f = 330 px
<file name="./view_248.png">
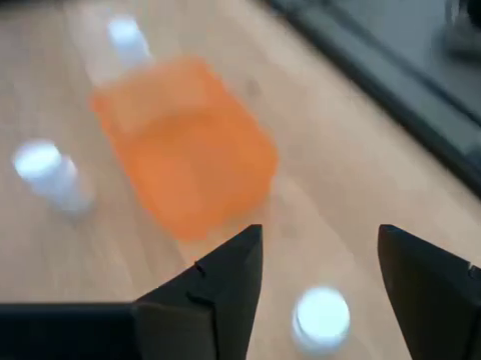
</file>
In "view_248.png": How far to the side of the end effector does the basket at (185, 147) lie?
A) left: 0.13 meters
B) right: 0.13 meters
A) left: 0.13 meters
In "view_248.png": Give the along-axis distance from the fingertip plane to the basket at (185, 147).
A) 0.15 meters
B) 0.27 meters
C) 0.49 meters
B) 0.27 meters
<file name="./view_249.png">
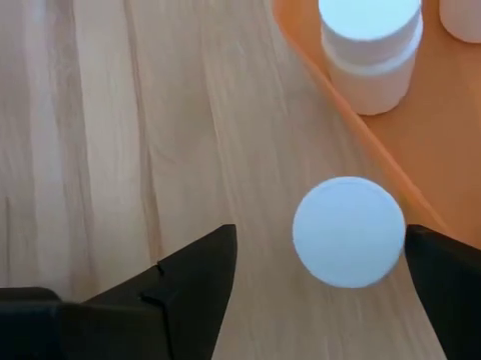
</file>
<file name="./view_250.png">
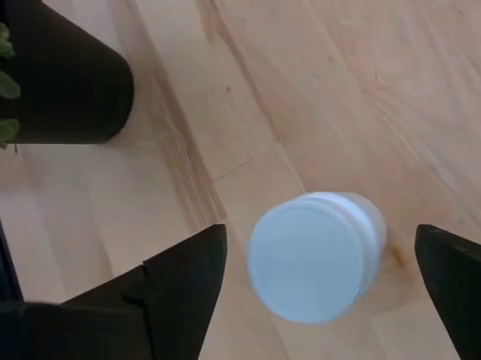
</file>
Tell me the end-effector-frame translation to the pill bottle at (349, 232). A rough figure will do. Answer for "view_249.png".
Right: 0.01 meters, up: 0.01 meters, back: 0.01 meters
